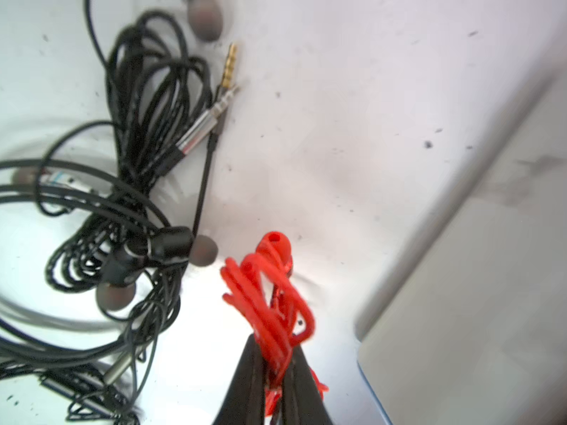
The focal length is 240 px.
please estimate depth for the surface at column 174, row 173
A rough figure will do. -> 95 millimeters
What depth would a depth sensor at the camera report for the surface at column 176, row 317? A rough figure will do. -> 108 millimeters
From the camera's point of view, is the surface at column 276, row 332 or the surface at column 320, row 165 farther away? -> The surface at column 320, row 165
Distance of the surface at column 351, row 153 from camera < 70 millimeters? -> No
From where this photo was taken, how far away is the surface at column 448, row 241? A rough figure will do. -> 126 millimeters
